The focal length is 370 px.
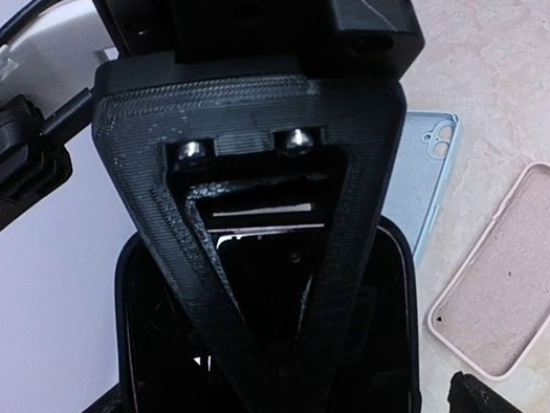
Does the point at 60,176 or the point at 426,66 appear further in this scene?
the point at 426,66

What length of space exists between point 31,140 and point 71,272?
1.533 feet

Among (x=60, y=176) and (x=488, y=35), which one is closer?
(x=60, y=176)

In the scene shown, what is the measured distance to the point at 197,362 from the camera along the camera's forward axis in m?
0.09

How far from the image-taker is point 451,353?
224 millimetres

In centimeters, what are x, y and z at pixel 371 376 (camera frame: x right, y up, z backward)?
(2.3, -4.1, -8.1)

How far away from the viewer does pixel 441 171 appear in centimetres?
28.2

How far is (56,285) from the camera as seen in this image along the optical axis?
1.471 feet

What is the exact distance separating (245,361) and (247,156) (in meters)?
0.04

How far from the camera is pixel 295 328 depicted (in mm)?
77

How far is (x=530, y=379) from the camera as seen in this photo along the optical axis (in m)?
0.18

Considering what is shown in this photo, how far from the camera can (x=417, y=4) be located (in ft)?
1.27

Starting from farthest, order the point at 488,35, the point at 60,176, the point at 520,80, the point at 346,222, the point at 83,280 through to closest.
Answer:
1. the point at 83,280
2. the point at 488,35
3. the point at 520,80
4. the point at 60,176
5. the point at 346,222

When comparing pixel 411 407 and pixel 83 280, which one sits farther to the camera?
pixel 83 280

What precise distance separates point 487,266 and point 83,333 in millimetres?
514

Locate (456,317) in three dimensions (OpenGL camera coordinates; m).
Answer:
(0.127, -0.077, -0.231)

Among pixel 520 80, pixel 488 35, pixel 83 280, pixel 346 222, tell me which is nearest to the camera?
pixel 346 222

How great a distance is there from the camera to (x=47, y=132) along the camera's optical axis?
0.278 ft

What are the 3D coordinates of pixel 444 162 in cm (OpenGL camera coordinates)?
(14.0, 3.7, -28.4)

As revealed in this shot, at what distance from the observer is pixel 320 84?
6.6 cm

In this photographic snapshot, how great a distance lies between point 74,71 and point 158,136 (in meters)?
0.04

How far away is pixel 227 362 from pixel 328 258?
1.17 inches
